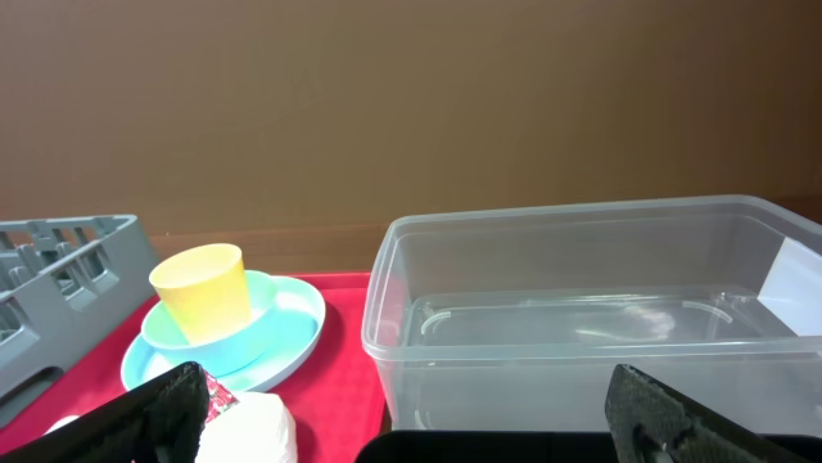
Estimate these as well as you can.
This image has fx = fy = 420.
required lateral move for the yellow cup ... left
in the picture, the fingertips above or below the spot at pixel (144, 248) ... below
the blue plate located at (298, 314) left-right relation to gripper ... left
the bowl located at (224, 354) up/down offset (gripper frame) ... 16.2 cm down
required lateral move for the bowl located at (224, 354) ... left
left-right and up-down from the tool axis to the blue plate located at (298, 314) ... 11.0 cm left, 17.8 cm down
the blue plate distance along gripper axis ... 27.1 cm
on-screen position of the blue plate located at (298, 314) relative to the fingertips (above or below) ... above
